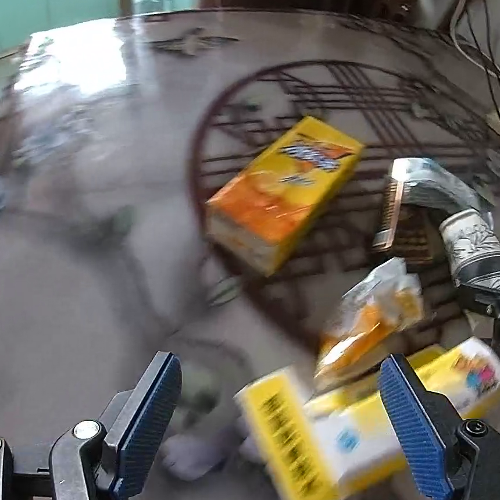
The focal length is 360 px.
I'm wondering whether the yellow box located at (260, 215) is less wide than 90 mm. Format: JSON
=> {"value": true}
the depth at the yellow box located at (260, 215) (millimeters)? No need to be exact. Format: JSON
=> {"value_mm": 224}
